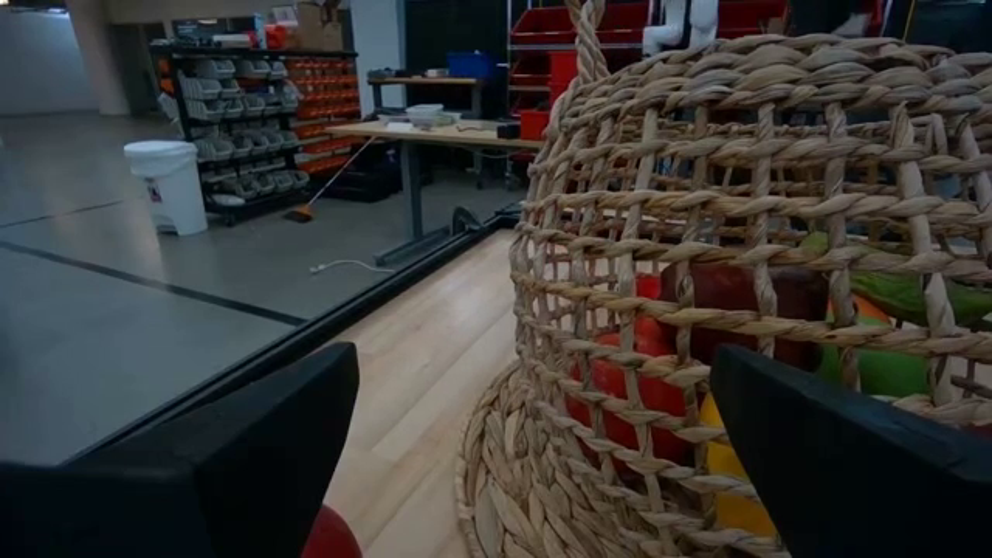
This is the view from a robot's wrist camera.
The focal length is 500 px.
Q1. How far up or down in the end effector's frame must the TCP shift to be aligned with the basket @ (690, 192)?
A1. Up: 0.9in.

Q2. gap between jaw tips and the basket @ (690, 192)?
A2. 4.6in.

